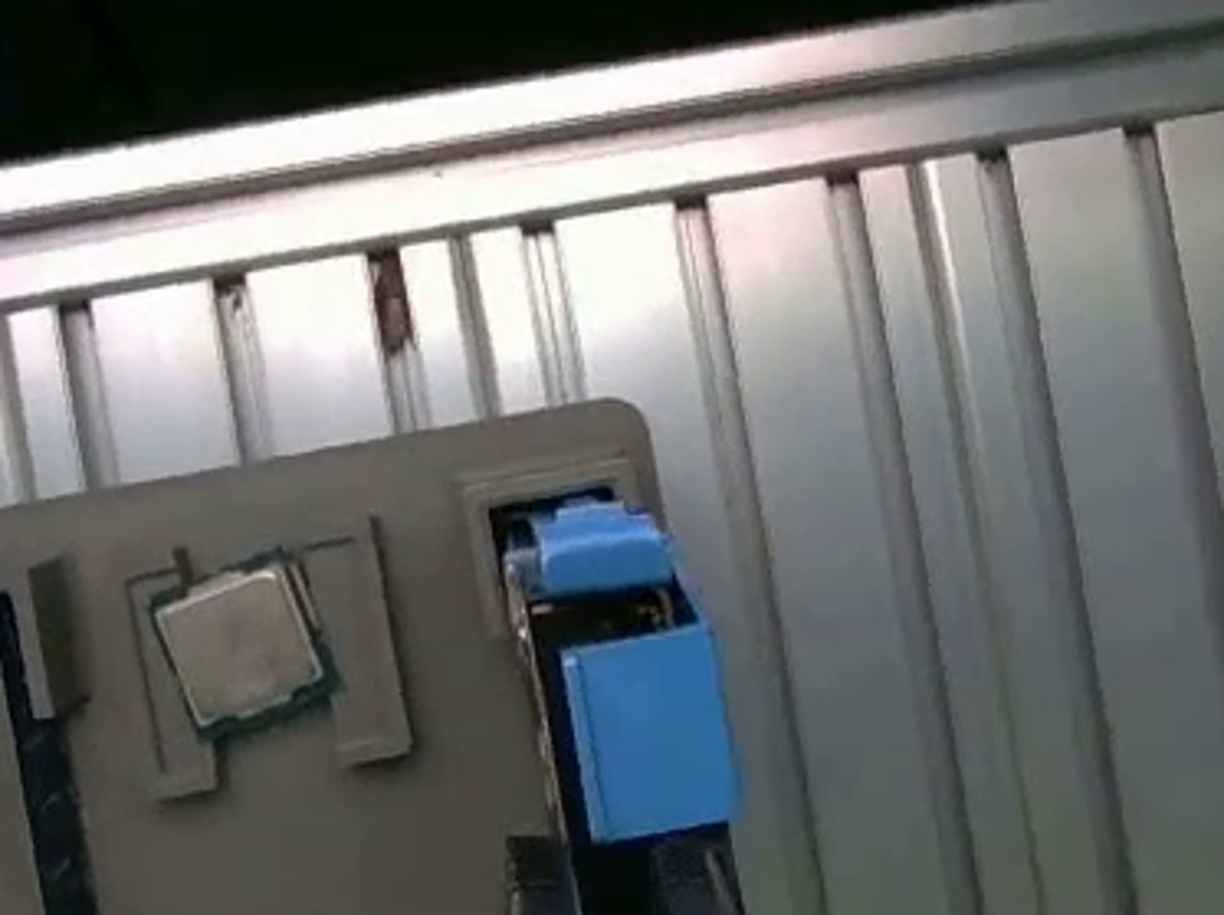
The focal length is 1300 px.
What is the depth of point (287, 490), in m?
0.32
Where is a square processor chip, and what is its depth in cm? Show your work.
Location: (241, 650)
Opposite edges: (174, 671), (309, 618)
Size in the image = √((309 − 174)² + (671 − 618)²) = 145 px
True size ≈ 3.4 cm
Distance from the camera = focal length × true size / size in the image = 1300 × 3.4 / 145 = 30.5 cm
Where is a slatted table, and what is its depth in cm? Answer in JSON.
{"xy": [1074, 506], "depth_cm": 33.3}
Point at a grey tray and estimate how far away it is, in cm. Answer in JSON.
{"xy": [316, 526], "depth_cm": 31.7}
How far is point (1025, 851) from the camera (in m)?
0.33
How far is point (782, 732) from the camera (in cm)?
33.2
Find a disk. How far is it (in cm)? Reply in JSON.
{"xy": [644, 703], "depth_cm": 17.1}
